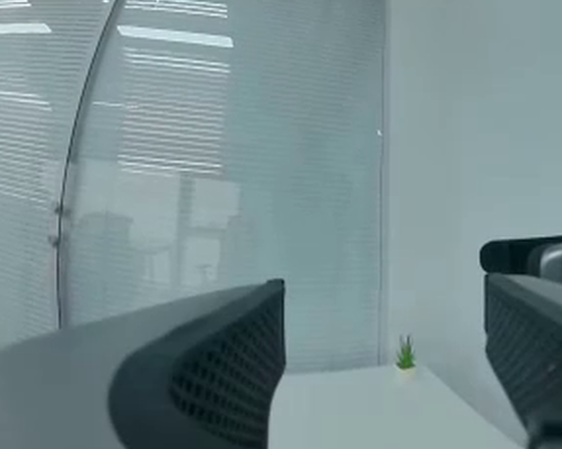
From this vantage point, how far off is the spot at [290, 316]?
103.7 cm.
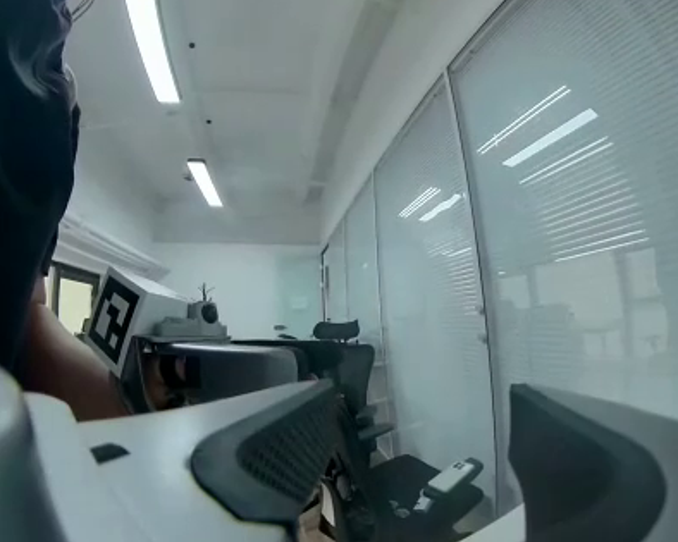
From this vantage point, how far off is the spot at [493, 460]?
77.9 cm.
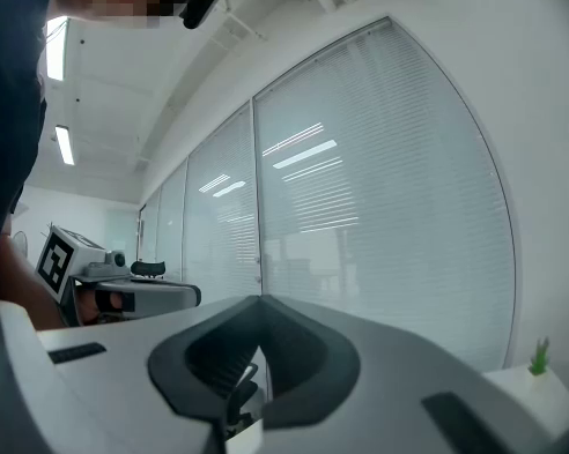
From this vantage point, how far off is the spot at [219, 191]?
131.0 cm.
